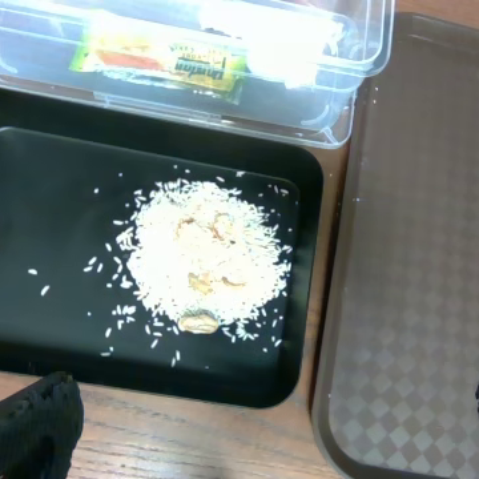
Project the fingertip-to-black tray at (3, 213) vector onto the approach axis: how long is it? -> About 22.2 centimeters.
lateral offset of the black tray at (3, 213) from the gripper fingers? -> It's 20.2 centimeters to the left.
